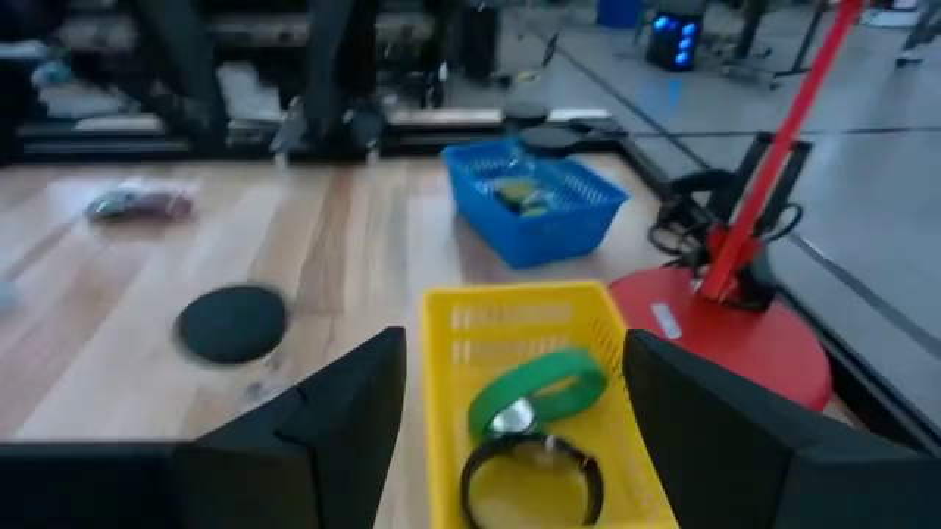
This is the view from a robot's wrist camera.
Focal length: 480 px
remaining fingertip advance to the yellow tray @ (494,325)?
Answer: 6.9 inches
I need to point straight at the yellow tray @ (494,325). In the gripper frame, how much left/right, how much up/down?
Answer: right: 0.2 inches, then down: 3.4 inches
